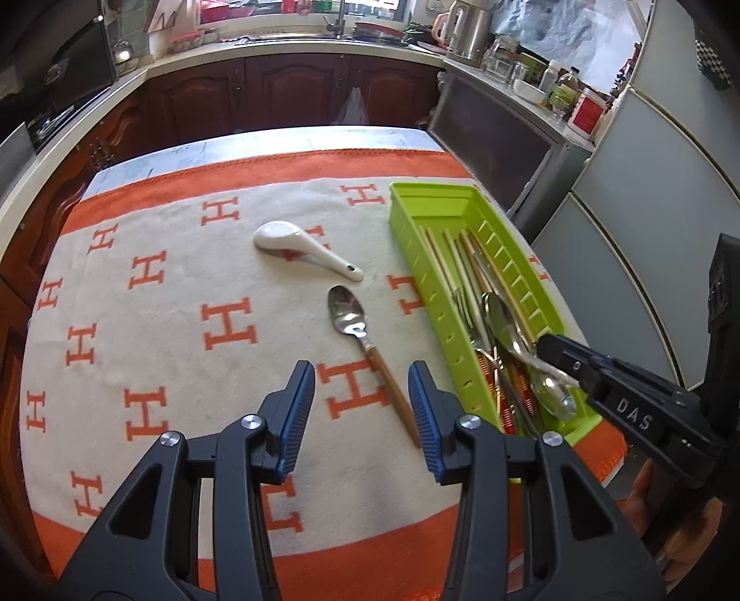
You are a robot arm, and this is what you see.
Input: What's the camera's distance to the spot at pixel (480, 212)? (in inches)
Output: The depth is 12.4 inches.
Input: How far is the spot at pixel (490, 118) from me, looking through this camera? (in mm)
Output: 706 millimeters, roughly.
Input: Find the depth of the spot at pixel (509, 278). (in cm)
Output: 28.1 centimeters.
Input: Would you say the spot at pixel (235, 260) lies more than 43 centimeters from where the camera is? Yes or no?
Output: No.
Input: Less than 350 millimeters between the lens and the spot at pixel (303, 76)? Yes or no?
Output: No.
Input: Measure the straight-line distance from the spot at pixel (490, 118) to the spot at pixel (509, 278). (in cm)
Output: roughly 71.9 centimeters
